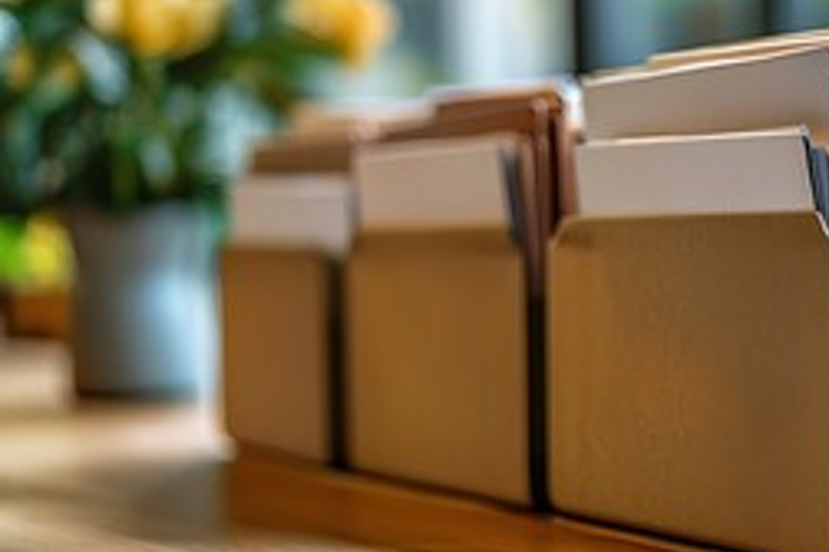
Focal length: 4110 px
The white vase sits 3.69 metres from the camera.
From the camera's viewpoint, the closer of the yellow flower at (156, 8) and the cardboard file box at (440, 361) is the cardboard file box.
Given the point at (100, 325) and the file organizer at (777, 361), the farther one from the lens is the point at (100, 325).
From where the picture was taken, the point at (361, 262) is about 2.79 metres away.
